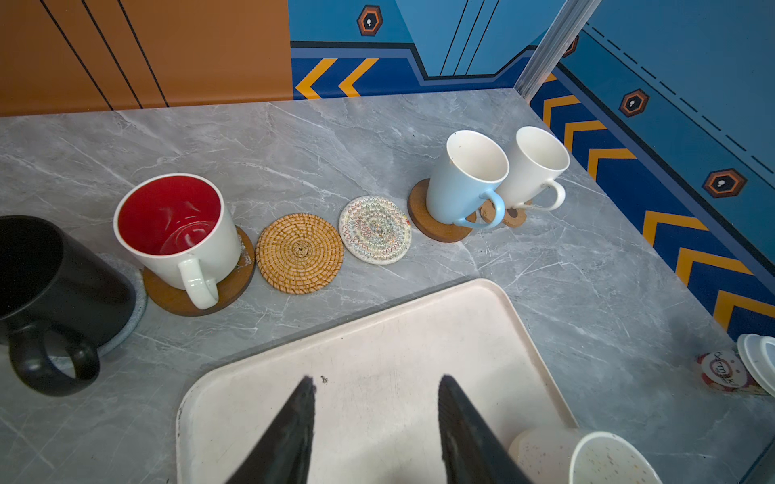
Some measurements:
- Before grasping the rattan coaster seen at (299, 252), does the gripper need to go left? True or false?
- true
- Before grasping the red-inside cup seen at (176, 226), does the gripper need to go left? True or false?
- true
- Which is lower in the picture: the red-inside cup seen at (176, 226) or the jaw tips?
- The jaw tips are lower in the picture.
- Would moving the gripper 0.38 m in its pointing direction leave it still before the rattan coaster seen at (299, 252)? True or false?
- false
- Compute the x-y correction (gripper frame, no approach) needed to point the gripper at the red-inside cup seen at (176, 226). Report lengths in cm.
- It's 21.0 cm left and 3.1 cm down in the gripper's frame.
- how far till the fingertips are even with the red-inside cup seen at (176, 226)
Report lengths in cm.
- 20.2 cm along the approach axis.
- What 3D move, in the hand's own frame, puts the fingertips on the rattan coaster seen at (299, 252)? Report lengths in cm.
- The hand-frame displacement from the fingertips to the rattan coaster seen at (299, 252) is 9.6 cm left, 8.3 cm down and 23.9 cm forward.
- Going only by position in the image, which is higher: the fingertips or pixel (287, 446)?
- In the image, the fingertips appear higher than pixel (287, 446).
